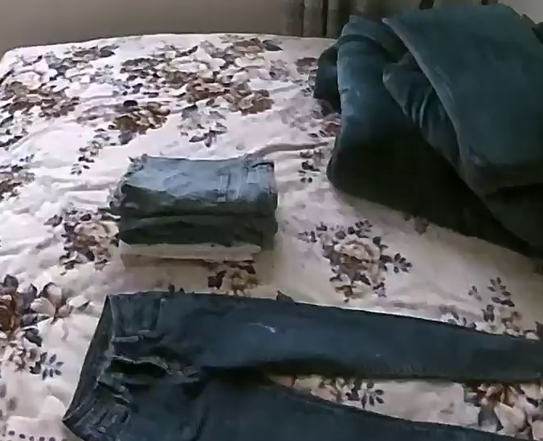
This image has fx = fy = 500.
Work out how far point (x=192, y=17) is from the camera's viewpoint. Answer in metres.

2.001

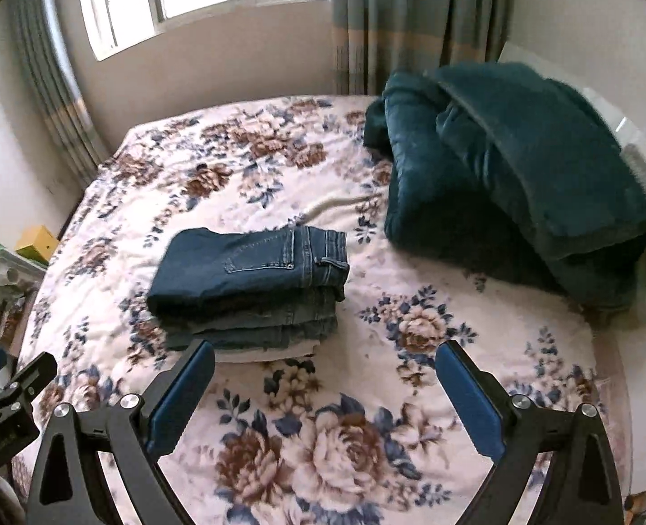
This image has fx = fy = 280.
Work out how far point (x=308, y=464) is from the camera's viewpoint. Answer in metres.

0.366

